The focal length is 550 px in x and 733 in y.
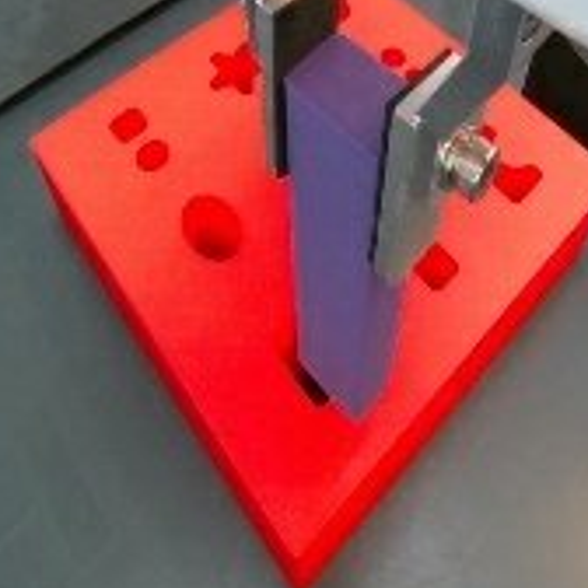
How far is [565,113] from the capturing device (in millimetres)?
338

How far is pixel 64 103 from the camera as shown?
395 millimetres

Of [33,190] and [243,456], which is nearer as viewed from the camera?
[243,456]

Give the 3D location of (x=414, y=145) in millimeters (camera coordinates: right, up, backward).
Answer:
(25, 23, -114)

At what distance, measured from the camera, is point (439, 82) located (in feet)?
0.383

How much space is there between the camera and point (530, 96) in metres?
0.353

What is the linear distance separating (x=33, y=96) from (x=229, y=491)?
0.271 m

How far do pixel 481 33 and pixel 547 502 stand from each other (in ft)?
0.687

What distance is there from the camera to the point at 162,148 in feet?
1.006

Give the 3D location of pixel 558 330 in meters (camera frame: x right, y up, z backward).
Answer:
(0.149, -0.016, -0.303)

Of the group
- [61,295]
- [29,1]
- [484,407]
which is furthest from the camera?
[29,1]

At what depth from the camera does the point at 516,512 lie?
258mm

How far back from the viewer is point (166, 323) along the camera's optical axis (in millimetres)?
252

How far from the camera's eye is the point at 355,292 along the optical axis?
0.533ft

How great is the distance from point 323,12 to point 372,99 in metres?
0.023

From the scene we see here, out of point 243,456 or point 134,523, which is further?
point 134,523

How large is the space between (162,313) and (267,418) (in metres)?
0.064

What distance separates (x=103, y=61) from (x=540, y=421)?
0.352m

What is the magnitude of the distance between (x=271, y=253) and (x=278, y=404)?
6.1cm

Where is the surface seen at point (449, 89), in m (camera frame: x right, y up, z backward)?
(0.033, 0.032, -0.114)

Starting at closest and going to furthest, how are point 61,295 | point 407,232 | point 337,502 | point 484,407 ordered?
point 407,232
point 337,502
point 484,407
point 61,295

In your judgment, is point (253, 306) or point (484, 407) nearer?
point (253, 306)

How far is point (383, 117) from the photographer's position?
0.133m
